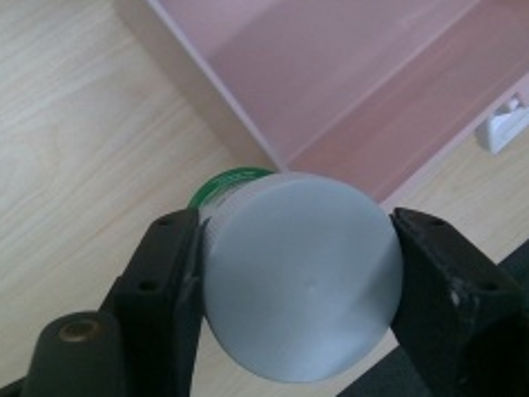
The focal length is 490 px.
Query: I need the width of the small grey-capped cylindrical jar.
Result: Around 38 millimeters across.
